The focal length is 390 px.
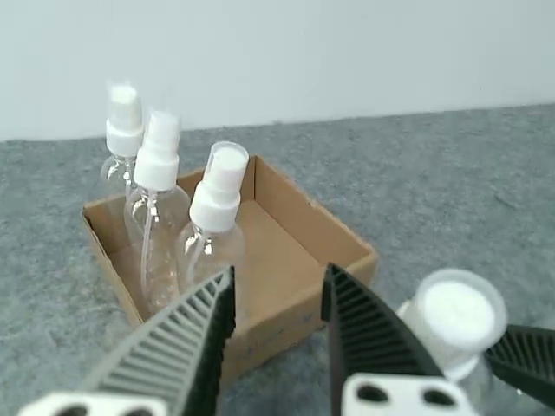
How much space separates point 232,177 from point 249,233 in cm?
17.7

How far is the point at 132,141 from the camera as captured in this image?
0.777 feet

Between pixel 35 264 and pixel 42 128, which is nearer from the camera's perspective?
pixel 35 264

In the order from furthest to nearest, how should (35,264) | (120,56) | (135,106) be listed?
1. (120,56)
2. (35,264)
3. (135,106)

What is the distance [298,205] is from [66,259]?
0.194 m

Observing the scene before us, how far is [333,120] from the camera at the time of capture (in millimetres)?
553

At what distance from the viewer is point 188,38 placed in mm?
433

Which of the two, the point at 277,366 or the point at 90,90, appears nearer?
the point at 277,366

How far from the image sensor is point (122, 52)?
42.1 cm

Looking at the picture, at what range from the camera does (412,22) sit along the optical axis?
0.504 metres

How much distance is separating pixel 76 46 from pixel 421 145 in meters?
0.424

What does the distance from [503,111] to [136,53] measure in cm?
55.6

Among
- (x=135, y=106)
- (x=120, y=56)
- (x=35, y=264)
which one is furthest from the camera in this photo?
(x=120, y=56)

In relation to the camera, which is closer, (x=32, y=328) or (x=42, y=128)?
(x=32, y=328)

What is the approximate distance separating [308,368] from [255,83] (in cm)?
35.3

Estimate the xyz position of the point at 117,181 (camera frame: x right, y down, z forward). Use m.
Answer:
(-0.104, -0.019, 0.256)

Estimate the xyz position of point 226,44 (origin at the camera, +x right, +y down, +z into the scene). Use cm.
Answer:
(-5.7, -19.0, 45.0)

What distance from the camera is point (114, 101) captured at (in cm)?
22.0

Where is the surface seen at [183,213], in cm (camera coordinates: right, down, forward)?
(-5.8, 0.2, 24.2)

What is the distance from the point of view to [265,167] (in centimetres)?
35.9

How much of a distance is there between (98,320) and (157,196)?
11.4 cm

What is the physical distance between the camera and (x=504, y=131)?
22.59 inches

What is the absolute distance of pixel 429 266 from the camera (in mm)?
347
